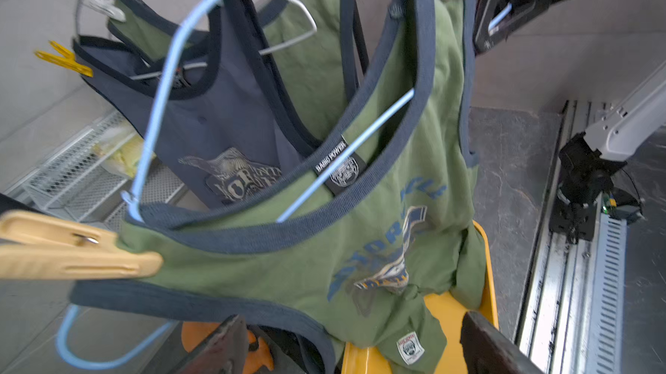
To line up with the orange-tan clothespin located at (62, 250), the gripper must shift left.
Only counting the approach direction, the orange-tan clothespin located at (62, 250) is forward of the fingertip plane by 1.1 in.
